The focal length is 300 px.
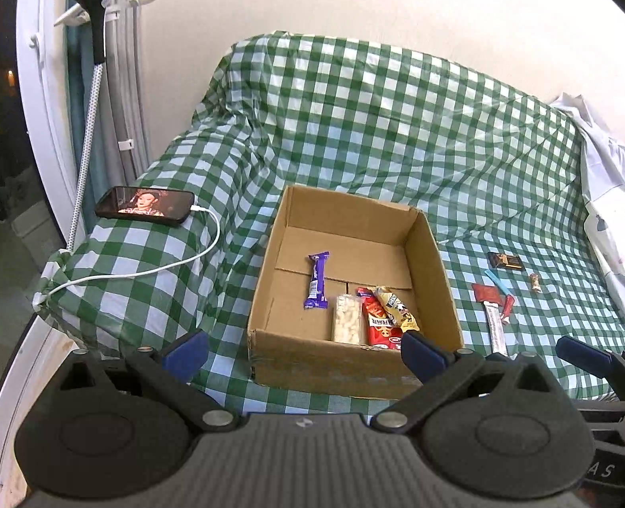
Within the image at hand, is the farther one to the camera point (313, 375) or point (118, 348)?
point (313, 375)

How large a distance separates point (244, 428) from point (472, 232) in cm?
83.4

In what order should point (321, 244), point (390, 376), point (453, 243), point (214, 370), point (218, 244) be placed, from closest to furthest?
point (390, 376)
point (214, 370)
point (218, 244)
point (321, 244)
point (453, 243)

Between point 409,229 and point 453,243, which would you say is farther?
point 453,243

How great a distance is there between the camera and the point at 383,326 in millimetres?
460

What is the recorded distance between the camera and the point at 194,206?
0.42m

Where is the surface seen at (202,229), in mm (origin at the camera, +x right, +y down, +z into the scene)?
(-179, -41, 458)

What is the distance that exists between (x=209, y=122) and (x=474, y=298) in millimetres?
777

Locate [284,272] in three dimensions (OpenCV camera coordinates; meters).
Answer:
(-0.051, 0.034, 0.533)

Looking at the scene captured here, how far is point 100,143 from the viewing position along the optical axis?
66.8cm

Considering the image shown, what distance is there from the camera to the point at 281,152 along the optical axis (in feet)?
2.53

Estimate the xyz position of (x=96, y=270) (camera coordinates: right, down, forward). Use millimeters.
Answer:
(-270, 20, 299)

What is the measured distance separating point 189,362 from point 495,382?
11.9 cm

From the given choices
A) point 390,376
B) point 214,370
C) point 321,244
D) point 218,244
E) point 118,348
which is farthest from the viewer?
point 321,244

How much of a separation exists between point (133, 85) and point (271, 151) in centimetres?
59.3

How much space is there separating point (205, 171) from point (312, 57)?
0.44m

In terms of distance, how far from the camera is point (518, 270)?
67.4 centimetres

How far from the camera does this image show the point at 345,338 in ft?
1.37

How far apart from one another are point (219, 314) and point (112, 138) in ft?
2.19

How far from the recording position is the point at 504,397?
2.31 inches

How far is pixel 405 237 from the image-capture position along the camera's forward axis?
2.038 ft

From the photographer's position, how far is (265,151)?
29.07 inches

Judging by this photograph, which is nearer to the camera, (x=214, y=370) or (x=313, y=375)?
(x=313, y=375)
